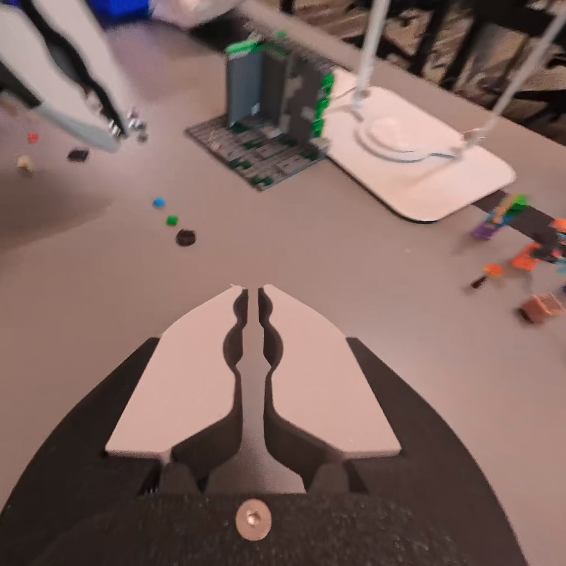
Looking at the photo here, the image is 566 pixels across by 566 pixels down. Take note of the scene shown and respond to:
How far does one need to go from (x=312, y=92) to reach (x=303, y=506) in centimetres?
33.2

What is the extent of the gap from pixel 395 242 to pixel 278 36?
0.743 ft

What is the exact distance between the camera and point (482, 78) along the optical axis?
8.039 feet

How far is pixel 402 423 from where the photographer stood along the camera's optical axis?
7.0cm

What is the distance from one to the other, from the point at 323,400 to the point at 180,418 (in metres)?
0.035

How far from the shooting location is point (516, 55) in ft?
7.310

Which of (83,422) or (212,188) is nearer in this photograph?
(83,422)

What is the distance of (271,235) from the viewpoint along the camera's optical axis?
10.49 inches

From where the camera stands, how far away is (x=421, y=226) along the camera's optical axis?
0.976 feet

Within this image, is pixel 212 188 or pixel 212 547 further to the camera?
pixel 212 188

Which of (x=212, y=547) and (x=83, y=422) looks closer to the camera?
(x=212, y=547)

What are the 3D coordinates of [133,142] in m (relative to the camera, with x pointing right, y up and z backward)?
(-0.162, 0.148, -0.322)

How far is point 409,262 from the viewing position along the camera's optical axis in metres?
0.268

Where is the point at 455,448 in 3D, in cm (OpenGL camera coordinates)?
(3.6, -3.6, -6.6)

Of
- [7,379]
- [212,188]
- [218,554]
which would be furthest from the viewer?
[212,188]

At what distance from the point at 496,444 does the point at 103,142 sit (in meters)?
0.323

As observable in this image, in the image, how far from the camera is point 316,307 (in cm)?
22.8

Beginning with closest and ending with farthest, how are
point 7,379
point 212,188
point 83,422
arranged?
1. point 83,422
2. point 7,379
3. point 212,188

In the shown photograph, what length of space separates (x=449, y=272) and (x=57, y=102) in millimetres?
304

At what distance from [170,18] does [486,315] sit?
61.4cm

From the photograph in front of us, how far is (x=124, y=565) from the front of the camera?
0.126 feet

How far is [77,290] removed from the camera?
0.682 ft

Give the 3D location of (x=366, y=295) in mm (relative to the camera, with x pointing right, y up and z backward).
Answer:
(63, -12, -241)
